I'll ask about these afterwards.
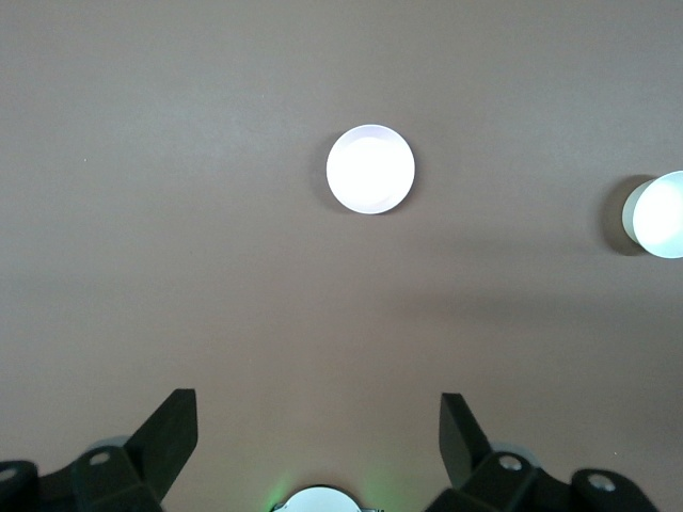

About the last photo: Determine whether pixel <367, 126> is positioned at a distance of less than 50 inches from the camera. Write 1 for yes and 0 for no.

1

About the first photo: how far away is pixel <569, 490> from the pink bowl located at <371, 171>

21.2 inches.

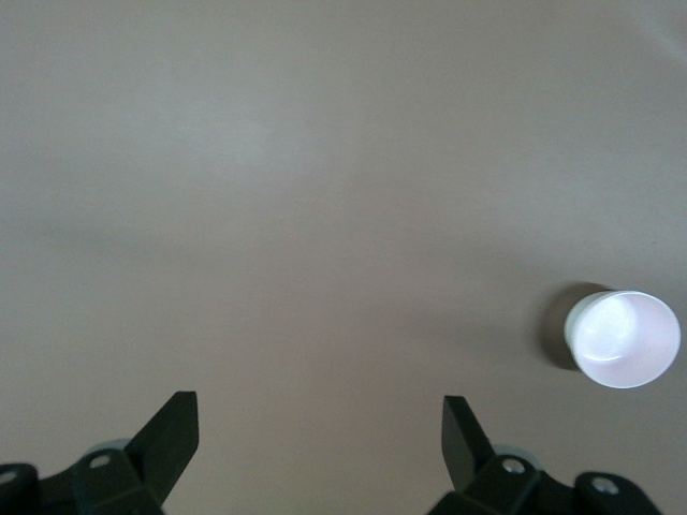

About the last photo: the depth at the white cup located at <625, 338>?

20.5 inches.

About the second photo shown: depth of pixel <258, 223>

21.3 inches.

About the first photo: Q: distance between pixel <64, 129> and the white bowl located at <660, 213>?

34.8 inches.

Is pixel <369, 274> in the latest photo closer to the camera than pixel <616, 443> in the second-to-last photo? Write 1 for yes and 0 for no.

1

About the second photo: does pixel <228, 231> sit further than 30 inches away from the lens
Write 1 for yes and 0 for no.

0

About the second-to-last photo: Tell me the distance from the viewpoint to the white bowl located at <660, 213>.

23.2 inches.

